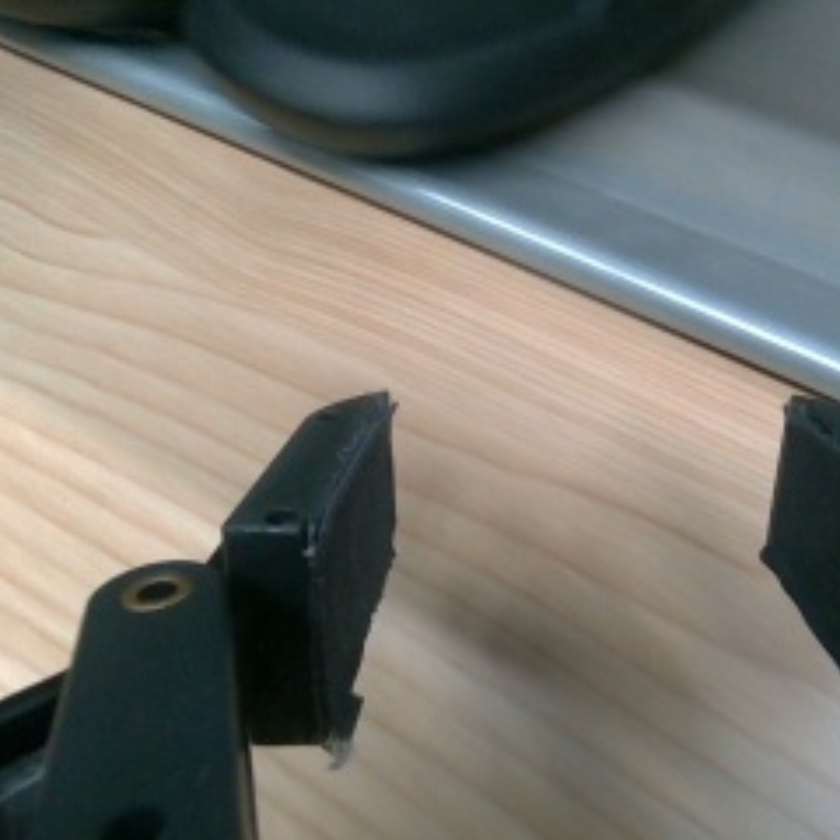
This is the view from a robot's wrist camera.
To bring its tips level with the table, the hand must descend 27 millimetres.
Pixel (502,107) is 25 millimetres above the table.
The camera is 125 millimetres above the table.
